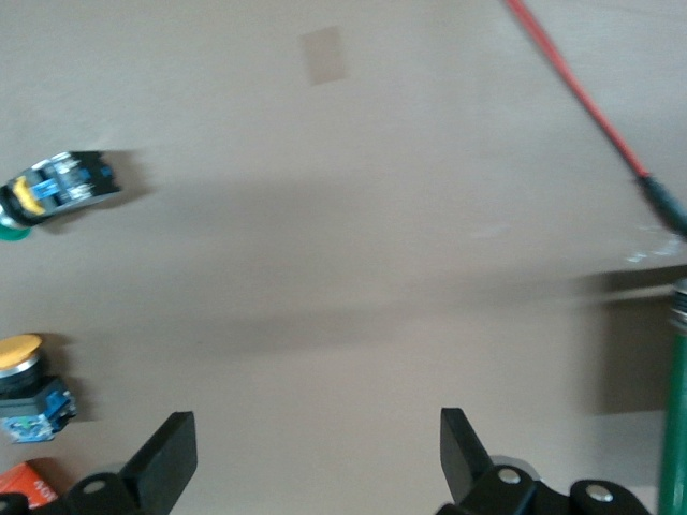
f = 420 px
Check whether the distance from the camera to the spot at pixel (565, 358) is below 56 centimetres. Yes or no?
Yes.

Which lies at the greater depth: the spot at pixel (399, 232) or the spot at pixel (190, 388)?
The spot at pixel (190, 388).

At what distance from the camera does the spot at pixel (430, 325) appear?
About 30.2 centimetres.

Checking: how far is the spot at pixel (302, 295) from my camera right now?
About 30.0 centimetres.

